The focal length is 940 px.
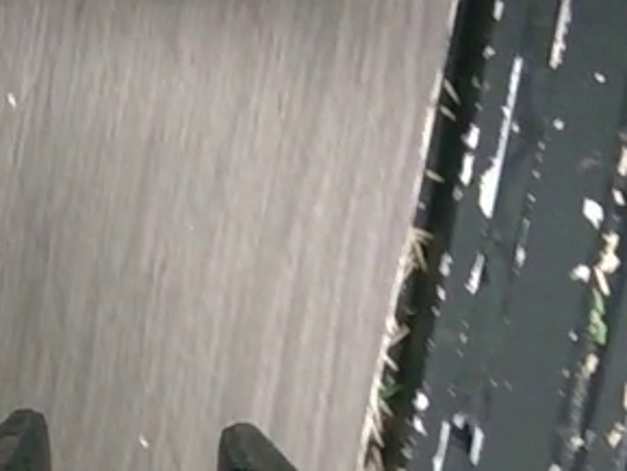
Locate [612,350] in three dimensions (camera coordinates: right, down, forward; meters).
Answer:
(0.078, 0.031, 0.264)

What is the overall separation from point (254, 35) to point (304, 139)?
2.9 centimetres

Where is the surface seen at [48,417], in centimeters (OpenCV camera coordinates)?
(-6.7, 4.6, 23.0)

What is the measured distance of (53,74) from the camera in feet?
0.759

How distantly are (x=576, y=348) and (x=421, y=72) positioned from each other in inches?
3.28

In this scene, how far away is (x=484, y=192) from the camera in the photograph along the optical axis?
0.845ft

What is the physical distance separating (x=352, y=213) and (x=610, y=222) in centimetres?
6.9

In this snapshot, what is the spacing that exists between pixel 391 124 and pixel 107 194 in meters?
0.075

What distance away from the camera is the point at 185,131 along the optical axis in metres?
0.239

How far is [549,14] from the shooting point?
0.262 m

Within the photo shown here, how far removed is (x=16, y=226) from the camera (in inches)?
8.99

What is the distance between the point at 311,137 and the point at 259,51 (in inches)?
1.01

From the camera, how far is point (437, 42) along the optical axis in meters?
0.255

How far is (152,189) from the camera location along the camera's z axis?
0.777 ft

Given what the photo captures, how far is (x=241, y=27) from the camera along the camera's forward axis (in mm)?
243

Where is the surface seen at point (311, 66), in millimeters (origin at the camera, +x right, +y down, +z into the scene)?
(-2, -43, 247)

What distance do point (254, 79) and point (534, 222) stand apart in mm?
82

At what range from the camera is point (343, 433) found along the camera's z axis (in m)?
0.248
